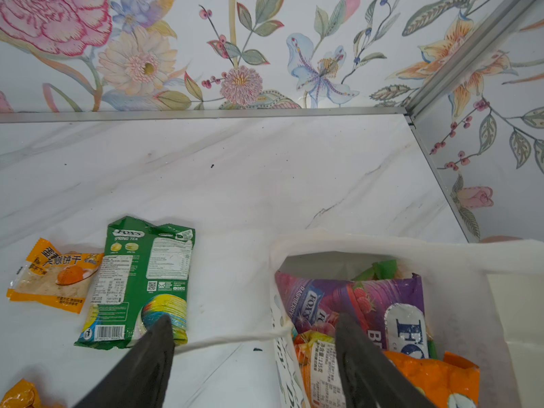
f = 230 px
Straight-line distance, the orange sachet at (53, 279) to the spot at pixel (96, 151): 21 cm.
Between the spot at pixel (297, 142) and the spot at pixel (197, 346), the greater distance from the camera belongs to the spot at pixel (297, 142).
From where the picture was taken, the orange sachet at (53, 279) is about 28 cm away.
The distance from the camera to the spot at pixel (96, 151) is 39 cm.
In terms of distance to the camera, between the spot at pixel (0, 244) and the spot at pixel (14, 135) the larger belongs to the spot at pixel (14, 135).
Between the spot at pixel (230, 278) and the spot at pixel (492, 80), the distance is 63 cm.
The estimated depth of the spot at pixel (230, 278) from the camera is 36 cm.
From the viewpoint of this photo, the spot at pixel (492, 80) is 49 cm away.
